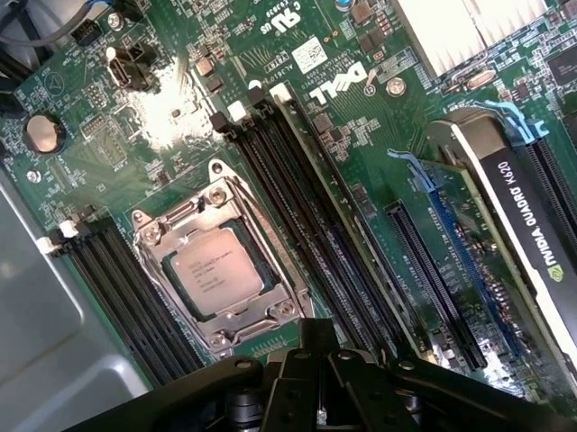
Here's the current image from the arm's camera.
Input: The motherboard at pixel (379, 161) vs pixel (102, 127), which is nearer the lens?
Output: The motherboard at pixel (379, 161).
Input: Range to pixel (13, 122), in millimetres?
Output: 202 mm.
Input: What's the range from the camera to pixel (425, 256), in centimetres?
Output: 16.2 cm.
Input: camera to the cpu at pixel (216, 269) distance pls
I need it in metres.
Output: 0.187 m.
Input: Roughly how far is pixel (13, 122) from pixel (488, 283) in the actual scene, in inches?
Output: 10.2 in.
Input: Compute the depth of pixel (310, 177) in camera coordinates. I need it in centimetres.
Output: 16.8 cm.
